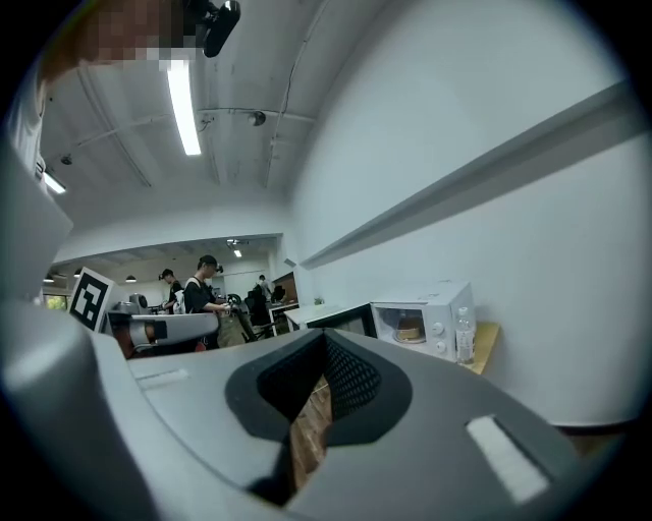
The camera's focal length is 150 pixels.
Depth-wise, of the spot at pixel (236, 183) and the spot at pixel (453, 186), the nearer is the spot at pixel (453, 186).
Between the spot at pixel (274, 189) and the spot at pixel (403, 216), the nearer to the camera turns out to be the spot at pixel (403, 216).
The camera's distance to the spot at pixel (315, 285) comes out to 2.56m.
The camera sees the spot at pixel (362, 181) at a depth of 1.06m.
From the spot at pixel (236, 183) to the spot at pixel (453, 186) it is 3.30m.
The camera sees the spot at pixel (349, 132) at a depth of 1.07m.
